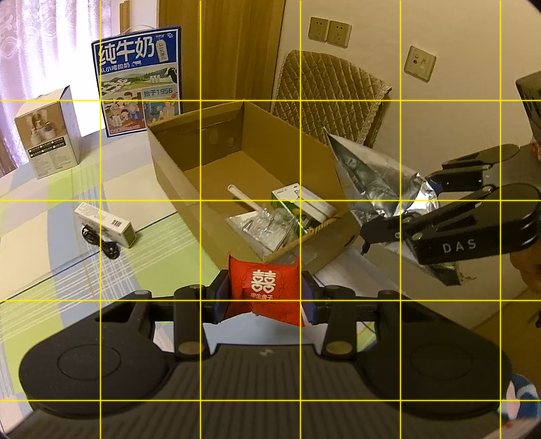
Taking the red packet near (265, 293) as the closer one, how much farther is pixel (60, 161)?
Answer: 30.1 cm
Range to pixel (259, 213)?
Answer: 38.7 cm
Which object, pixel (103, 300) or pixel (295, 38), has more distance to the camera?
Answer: Pixel (295, 38)
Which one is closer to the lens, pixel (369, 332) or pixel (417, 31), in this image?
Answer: Pixel (369, 332)
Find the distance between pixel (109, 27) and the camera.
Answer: 86.9 cm
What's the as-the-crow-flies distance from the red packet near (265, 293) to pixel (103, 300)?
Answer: 28.2 cm
